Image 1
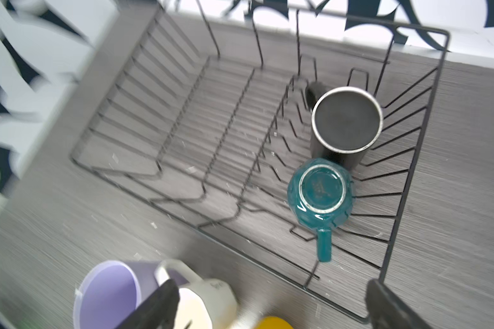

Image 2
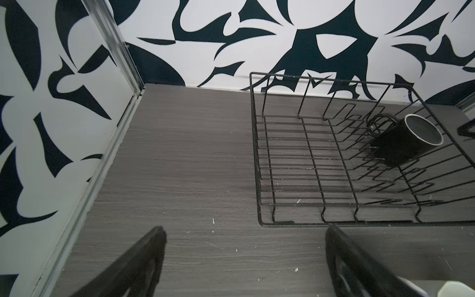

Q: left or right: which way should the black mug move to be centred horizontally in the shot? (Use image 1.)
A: Left
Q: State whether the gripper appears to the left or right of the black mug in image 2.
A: Left
